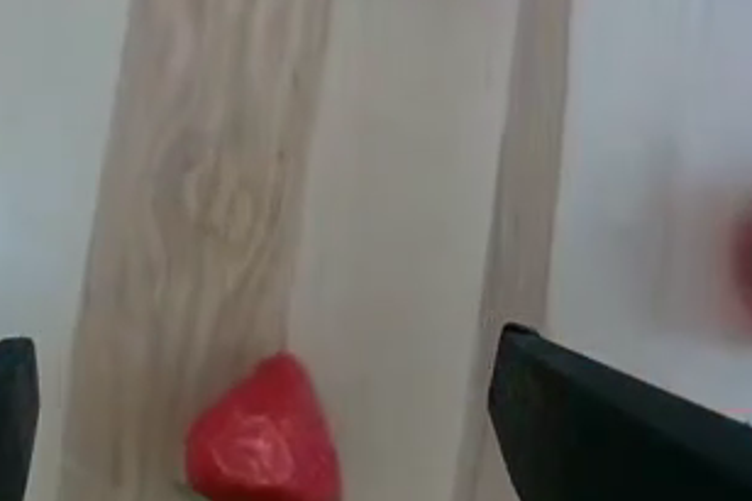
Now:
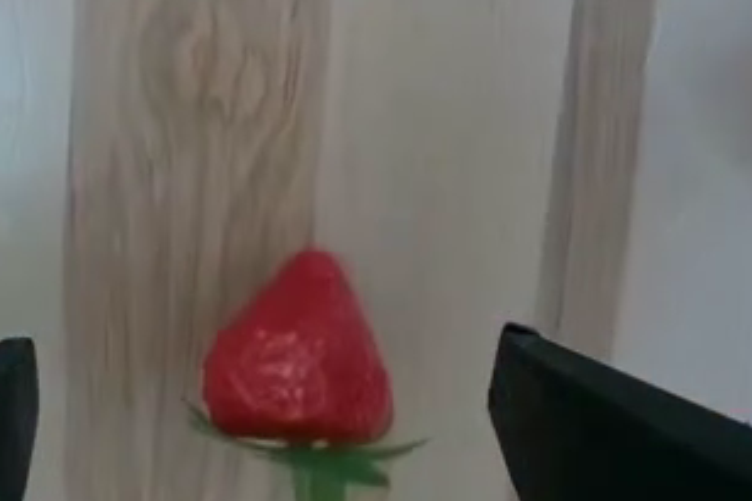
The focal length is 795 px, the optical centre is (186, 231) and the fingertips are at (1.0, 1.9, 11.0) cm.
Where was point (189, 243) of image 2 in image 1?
[180, 342]
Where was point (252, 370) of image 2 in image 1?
[228, 444]
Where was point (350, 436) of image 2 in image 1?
out of view
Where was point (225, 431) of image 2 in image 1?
[202, 495]
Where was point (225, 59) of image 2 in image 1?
[223, 193]
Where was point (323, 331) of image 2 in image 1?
[290, 415]
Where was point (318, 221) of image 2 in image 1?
[290, 330]
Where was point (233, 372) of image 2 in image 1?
[211, 445]
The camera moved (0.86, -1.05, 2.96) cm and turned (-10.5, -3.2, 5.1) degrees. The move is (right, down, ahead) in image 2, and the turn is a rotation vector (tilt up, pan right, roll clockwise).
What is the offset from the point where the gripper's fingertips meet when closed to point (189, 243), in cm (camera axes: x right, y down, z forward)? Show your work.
In image 1: (180, 342)
Lens distortion: small
Without the rotation = (180, 342) rotated by (10.5, 3.2, -5.1) degrees = (228, 194)
Shift in y = 194 - 243 = -49 px
Pixels from centre = 194 - 231 = -37 px
Depth = (focal length * move down - pixels from centre * move ahead) / shift = (795 * (-1.05) - (-37) * 2.96) / (-49) = (-834.75 - (-109.52)) / (-49) = -725.23 / (-49) = 14.8 cm
Right of the camera = (x - centre x) * depth / focal length = (189 - 186) * 14.8 / 795 = 0.1 cm
Down from the camera = (y - centre y) * depth / focal length = (243 - 231) * 14.8 / 795 = 0.2 cm
From the fingertips = (right, down, depth) - fingertips = (0.1, 0.2, 14.8) - (1.0, 1.9, 11.0) = (-0.9, -1.7, 3.8) cm
Between the fingers? no
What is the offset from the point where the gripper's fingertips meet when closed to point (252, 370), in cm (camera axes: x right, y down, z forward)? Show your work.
In image 1: (228, 444)
Lens distortion: small
Without the rotation = (228, 444) rotated by (10.5, 3.2, -5.1) degrees = (283, 288)
Shift in y = 288 - 370 = -82 px
Pixels from centre = 288 - 231 = 57 px
Depth = (focal length * move down - pixels from centre * move ahead) / shift = (795 * (-1.05) - 57 * 2.96) / (-82) = (-834.75 - 168.72) / (-82) = -1003.47 / (-82) = 12.2 cm
Right of the camera = (x - centre x) * depth / focal length = (252 - 186) * 12.2 / 795 = 1.0 cm
Down from the camera = (y - centre y) * depth / focal length = (370 - 231) * 12.2 / 795 = 2.1 cm
From the fingertips = (right, down, depth) - fingertips = (1.0, 2.1, 12.2) - (1.0, 1.9, 11.0) = (0.0, 0.2, 1.2) cm
Between the fingers? maybe
